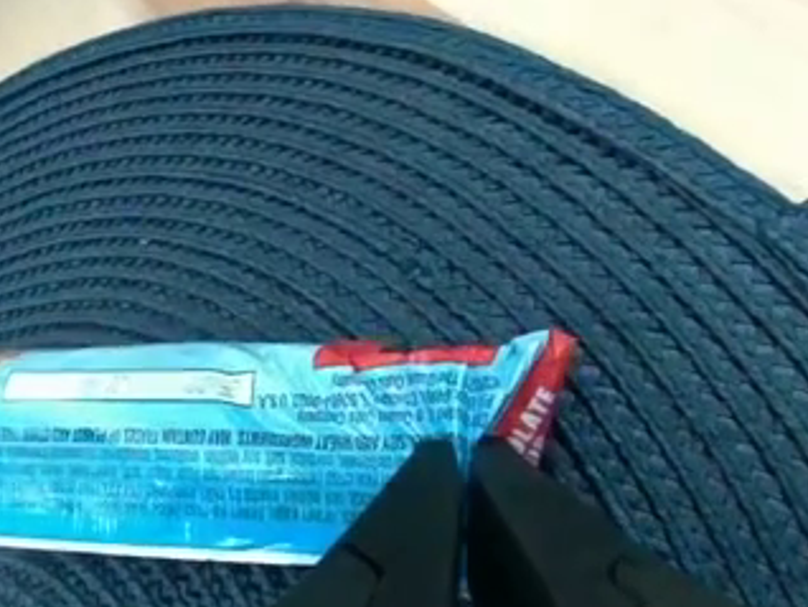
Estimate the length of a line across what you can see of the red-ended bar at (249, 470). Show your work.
Actual span ~ 3.2 cm
Endpoints: (248, 344), (250, 562)
Span in the image = sqrt((250 - 248)**2 + (562 - 344)**2) = 218 px
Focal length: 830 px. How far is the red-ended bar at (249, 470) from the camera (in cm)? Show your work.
Depth = focal length * actual span / span in the image = 830 * 3.2 / 218 = 12.2 cm
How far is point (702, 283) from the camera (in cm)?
11.0
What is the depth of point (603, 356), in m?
0.113
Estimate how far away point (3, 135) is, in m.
0.199
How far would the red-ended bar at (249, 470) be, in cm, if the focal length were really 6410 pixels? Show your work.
Depth = focal length * actual span / span in the image = 6410 * 3.2 / 218 = 94.1 cm
